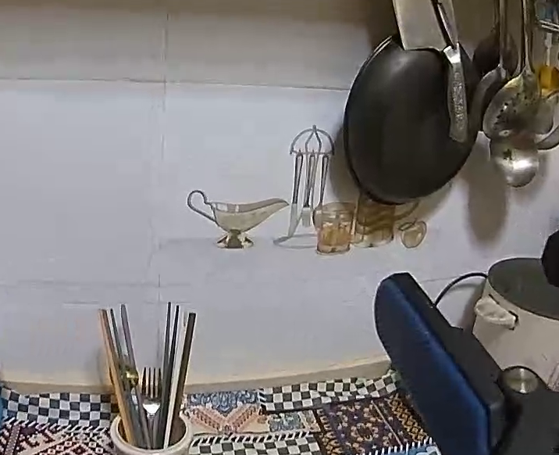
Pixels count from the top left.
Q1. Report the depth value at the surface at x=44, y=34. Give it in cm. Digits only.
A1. 47.4

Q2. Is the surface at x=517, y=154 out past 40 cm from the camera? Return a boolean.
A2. true

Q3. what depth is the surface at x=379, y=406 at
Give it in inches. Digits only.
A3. 28.4

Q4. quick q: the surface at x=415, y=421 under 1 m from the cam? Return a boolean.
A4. true

